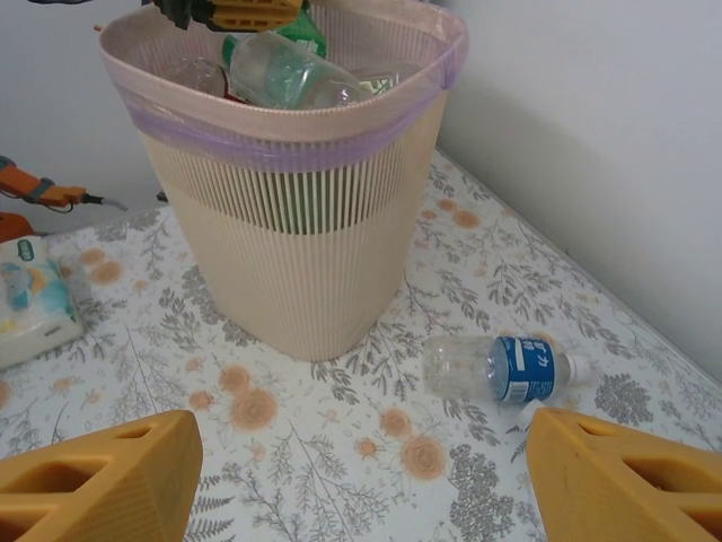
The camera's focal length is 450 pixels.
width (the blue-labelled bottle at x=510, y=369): 62 mm
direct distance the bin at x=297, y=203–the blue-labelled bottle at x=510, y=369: 258 mm
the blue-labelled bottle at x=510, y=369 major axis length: 165 mm
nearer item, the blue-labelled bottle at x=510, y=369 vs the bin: The bin
